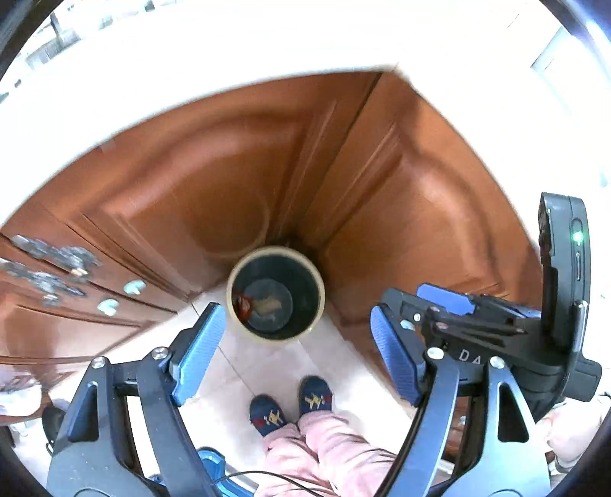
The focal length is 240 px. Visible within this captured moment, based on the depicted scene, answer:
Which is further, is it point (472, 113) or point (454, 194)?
point (454, 194)

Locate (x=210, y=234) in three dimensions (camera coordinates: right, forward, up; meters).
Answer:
(-0.136, 0.345, 0.015)

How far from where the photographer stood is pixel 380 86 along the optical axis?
0.732 ft

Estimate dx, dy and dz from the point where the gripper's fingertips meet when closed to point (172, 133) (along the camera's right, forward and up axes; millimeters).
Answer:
(-95, 13, 118)

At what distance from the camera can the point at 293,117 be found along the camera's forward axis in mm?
219

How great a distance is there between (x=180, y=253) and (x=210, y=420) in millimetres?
606

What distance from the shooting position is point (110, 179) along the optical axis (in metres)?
0.13

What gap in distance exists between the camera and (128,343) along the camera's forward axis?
1.914 feet

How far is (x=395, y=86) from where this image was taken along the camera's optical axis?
207 mm

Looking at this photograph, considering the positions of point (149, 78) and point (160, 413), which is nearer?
point (160, 413)

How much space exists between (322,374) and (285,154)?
68.3 centimetres

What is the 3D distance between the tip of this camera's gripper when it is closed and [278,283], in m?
0.59

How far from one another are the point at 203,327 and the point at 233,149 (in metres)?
0.18

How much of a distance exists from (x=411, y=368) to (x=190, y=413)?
0.80m

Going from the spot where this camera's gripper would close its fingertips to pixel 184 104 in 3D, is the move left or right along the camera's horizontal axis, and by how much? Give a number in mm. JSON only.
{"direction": "left", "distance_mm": 78}

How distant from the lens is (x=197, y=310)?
0.66 meters

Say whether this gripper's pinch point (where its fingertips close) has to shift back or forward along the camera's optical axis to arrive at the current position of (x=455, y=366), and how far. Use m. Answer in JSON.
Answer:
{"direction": "back", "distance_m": 0.068}

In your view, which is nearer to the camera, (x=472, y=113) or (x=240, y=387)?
(x=472, y=113)

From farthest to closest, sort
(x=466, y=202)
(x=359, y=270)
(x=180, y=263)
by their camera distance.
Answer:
(x=359, y=270) → (x=180, y=263) → (x=466, y=202)

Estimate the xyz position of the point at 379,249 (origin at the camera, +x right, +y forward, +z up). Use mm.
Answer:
(139, 395, -9)

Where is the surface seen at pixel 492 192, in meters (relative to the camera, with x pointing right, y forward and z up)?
(0.195, 0.175, 0.052)

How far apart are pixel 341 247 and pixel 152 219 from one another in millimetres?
374

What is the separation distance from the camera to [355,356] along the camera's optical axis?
2.396 ft

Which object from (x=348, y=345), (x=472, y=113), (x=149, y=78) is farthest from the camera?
(x=348, y=345)

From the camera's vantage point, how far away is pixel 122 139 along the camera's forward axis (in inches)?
4.48

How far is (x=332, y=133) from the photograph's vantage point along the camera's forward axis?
293mm

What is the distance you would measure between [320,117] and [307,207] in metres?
0.28
